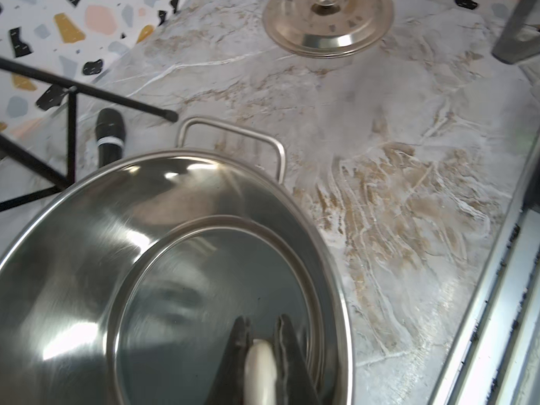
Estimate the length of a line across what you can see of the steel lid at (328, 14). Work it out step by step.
True span ≈ 26.5 cm
Edges: (263, 14), (393, 14)
Apparent span = 393 - 263 = 130 px
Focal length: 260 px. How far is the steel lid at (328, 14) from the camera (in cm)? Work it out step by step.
Distance from the camera = focal length · true span / apparent span = 260 · 26.5 / 130 = 53.0 cm
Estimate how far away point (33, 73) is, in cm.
29.5
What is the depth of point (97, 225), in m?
0.235
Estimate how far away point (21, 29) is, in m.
0.439
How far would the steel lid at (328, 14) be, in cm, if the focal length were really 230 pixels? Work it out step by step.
Distance from the camera = focal length · true span / apparent span = 230 · 26.5 / 130 = 46.9 cm
